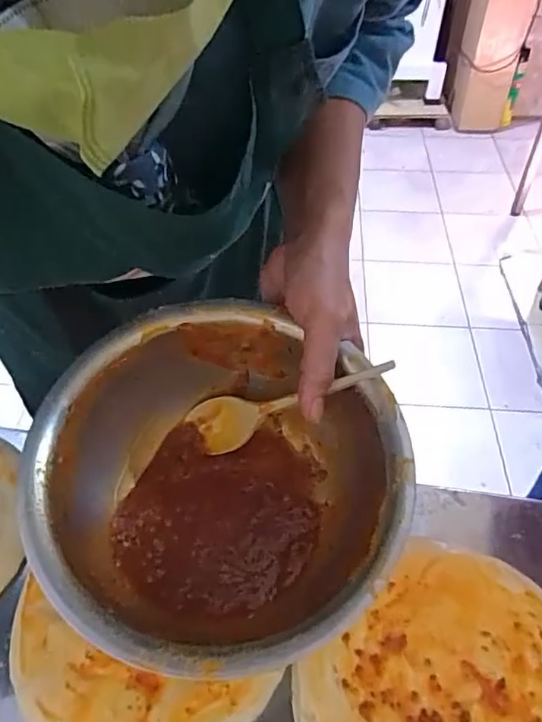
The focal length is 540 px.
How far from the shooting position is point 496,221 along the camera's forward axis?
2.07 metres

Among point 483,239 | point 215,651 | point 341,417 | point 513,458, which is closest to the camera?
point 215,651

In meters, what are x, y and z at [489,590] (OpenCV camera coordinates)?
(0.163, 0.171, 0.404)

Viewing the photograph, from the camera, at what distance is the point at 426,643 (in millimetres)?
380

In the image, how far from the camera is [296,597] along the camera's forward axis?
302 millimetres

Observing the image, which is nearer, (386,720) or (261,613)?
(261,613)

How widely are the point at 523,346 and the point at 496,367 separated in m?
0.12

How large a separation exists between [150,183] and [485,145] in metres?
2.47

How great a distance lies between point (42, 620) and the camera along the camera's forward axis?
1.265 ft

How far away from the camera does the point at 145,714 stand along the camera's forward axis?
352 mm

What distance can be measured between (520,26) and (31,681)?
8.800 feet

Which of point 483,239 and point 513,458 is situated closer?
point 513,458

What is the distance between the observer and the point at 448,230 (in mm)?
1999

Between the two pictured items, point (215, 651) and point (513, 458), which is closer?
point (215, 651)

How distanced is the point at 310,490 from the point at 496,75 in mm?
2585

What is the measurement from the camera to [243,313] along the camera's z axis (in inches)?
12.87

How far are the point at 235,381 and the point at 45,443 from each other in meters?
0.13

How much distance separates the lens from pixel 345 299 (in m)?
0.32

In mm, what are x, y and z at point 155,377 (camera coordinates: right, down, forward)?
(-79, 11, 370)

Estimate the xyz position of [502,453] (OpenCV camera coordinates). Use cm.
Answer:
(56.6, 22.8, 132.5)

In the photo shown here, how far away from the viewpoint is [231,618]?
0.29 metres

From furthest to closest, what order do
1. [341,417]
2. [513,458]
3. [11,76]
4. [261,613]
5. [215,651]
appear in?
[513,458] → [341,417] → [261,613] → [215,651] → [11,76]

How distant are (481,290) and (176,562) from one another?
1671 mm
